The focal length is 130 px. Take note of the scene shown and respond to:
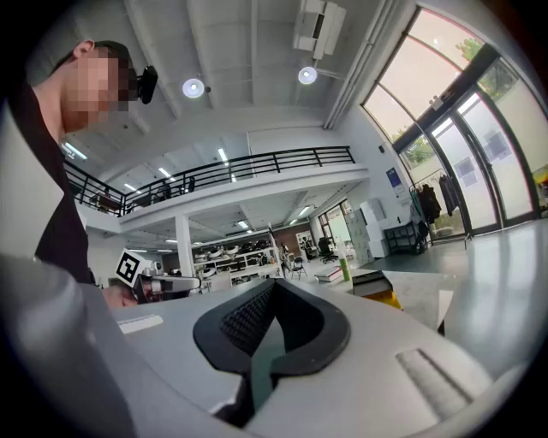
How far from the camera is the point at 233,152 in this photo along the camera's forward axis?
15.730 ft

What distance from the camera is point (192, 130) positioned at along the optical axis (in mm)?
3421

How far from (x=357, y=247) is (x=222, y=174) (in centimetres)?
477.6

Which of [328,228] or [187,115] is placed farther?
[328,228]

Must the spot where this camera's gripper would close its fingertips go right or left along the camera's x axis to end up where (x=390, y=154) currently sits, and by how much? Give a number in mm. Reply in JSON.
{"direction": "right", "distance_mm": 2753}

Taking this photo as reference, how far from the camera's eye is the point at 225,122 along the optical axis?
3530 millimetres

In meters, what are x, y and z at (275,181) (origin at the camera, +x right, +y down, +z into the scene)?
(-0.024, -0.754, 2.965)

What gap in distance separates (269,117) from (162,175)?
4.796 meters

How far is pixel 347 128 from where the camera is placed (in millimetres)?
3464

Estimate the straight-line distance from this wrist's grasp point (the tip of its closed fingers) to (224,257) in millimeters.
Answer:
3200

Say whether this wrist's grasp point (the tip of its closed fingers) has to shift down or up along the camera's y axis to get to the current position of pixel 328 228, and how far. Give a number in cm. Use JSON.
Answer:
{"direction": "down", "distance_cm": 71.7}

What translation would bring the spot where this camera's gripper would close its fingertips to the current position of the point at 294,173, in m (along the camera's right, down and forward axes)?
(0.429, -1.023, 2.870)

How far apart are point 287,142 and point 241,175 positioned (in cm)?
174.8

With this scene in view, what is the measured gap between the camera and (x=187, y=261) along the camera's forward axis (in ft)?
8.097

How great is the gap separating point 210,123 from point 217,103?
704 mm

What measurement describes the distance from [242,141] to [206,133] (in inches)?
49.62

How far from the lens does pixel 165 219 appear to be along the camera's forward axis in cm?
268.6

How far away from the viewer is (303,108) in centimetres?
383.6

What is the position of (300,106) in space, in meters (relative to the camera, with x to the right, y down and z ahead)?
(0.894, -3.910, 3.859)

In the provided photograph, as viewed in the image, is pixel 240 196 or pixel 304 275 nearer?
pixel 240 196

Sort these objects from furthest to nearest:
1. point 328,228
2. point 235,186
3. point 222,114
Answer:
point 328,228, point 222,114, point 235,186

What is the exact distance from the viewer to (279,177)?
2.932 metres

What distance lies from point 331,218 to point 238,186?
15.550ft

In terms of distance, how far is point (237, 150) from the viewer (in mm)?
4686

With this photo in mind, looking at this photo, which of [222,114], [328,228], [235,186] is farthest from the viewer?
[328,228]

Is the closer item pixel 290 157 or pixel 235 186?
pixel 235 186

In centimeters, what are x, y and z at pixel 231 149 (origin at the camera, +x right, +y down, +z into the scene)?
(-173.9, -252.2, 458.2)
